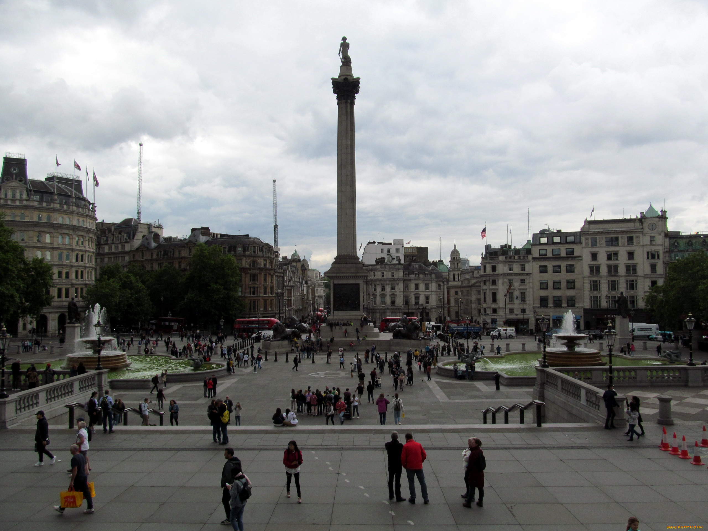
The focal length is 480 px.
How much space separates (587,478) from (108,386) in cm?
2412

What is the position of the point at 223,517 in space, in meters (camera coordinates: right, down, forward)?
(-2.58, 4.97, 9.45)

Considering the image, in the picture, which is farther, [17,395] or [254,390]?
[254,390]

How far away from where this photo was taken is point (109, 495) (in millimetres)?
10469

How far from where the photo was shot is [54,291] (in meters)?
71.1

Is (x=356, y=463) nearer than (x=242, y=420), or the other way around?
(x=356, y=463)

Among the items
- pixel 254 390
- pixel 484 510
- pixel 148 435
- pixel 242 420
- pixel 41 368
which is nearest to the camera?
pixel 484 510

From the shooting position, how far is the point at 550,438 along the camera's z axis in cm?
1417

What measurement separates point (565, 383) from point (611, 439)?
15.6 ft

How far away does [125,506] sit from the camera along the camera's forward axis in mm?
9898

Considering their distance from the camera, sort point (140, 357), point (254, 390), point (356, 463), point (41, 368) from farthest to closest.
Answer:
point (140, 357) → point (41, 368) → point (254, 390) → point (356, 463)

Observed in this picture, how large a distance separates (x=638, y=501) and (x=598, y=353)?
2038 centimetres

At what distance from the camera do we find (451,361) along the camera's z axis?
37906 millimetres

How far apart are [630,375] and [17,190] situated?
78834 mm

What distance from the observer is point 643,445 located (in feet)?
44.0

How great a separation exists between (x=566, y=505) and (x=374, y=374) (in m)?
17.1

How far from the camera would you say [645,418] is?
1670 centimetres

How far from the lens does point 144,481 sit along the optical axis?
36.9ft

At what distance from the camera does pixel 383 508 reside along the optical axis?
9.72 meters

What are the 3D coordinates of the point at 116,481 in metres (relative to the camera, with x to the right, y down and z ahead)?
(-5.64, 5.11, 11.32)

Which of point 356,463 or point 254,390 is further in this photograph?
point 254,390

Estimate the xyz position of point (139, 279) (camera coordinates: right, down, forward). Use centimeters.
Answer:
(-3424, 218, 7619)

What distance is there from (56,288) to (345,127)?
4940 cm
